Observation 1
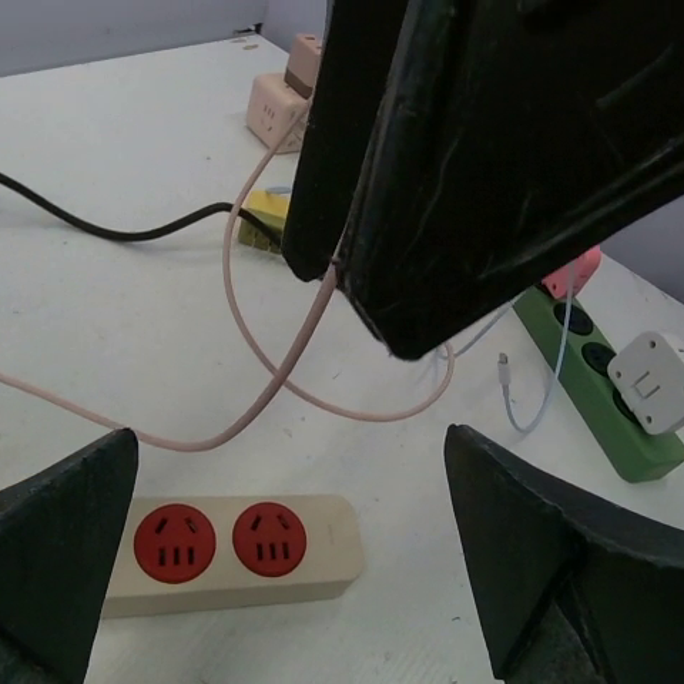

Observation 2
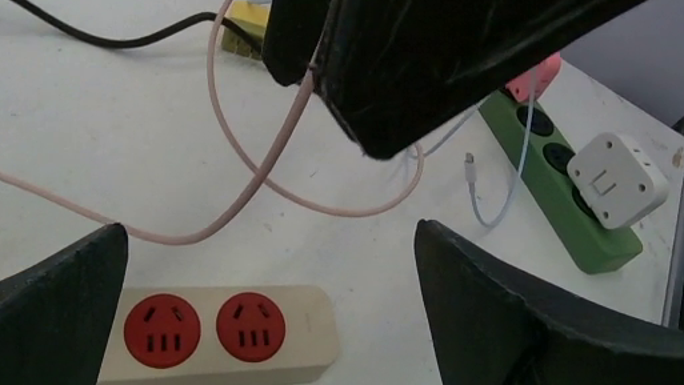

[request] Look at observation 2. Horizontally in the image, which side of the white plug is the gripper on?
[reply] left
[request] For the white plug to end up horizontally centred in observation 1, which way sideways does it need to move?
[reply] left
